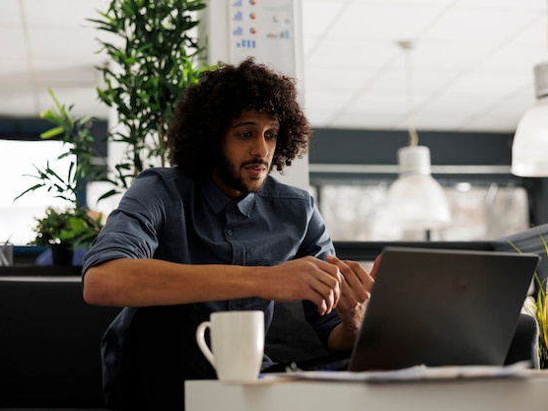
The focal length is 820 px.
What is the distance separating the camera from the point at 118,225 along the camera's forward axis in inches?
57.6

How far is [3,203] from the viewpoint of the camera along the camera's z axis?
22.0ft

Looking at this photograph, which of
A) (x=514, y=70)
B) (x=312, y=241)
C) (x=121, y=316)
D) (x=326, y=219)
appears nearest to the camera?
(x=121, y=316)

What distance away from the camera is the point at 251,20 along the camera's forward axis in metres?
3.09

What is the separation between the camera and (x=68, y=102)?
668 centimetres

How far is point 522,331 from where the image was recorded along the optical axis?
129 cm

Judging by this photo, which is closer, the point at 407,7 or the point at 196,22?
the point at 196,22

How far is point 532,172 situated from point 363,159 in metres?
4.43

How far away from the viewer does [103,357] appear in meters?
1.52

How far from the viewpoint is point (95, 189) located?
697cm

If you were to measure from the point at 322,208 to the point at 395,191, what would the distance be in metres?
2.67

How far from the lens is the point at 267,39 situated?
3070 mm

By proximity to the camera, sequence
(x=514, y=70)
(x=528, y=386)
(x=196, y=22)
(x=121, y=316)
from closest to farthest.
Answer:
(x=528, y=386)
(x=121, y=316)
(x=196, y=22)
(x=514, y=70)

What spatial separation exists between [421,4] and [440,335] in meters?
4.07

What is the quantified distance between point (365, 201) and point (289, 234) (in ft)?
20.4

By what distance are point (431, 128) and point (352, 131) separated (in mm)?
767

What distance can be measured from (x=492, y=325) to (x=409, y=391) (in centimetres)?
28

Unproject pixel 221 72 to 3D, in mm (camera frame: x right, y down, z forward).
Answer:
(-126, -317, 1946)

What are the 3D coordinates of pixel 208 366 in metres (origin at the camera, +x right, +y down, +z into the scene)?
(-0.10, 0.26, 1.31)

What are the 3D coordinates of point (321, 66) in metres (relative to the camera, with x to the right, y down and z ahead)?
(0.34, -1.00, 5.89)

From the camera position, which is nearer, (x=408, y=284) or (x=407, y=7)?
(x=408, y=284)

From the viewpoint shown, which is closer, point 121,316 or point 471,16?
point 121,316

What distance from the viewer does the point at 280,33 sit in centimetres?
307
